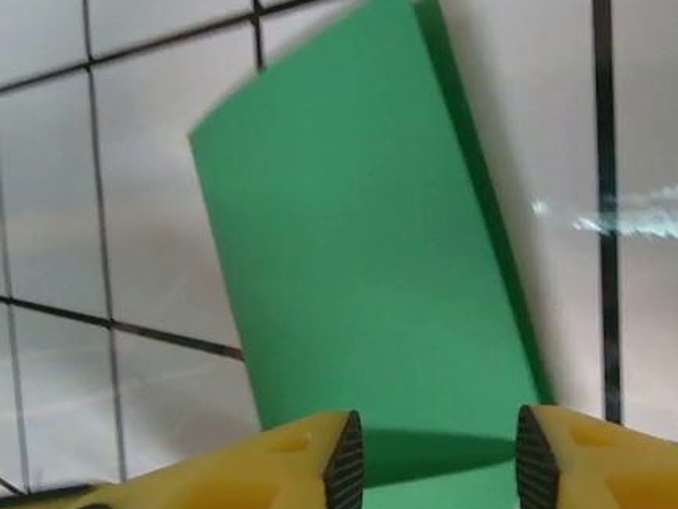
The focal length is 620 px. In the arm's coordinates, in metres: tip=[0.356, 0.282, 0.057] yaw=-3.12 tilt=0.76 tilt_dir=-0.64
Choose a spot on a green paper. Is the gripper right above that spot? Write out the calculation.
Green paper: pixel (372, 284)
Going straight down, the gripper lands at: (566, 372)
Gap right in the picture ≈ -0.050 m
Gap up in the picture ≈ 0.015 m
Picture right, in the arm's axes = (cos(yaw), sin(yaw)) = (cos(-3.12), sin(-3.12)) = (-1.000, -0.022)
Picture up, in the arm's axes = (-sin(yaw), cos(yaw)) = (0.022, -1.000)
Move = gap right × picture right + gap up × picture up = -0.050 × (-1.000, -0.022) + 0.015 × (0.022, -1.000) = (0.050, -0.014) m
New position = tip + move = (0.356, 0.282) + (0.050, -0.014) = (0.406, 0.268) m
Distance to move = √(0.050² + (-0.014)²) = 0.052 m
Lined up (within 0.02 m)? 0.052 ≥ 0.02, so no
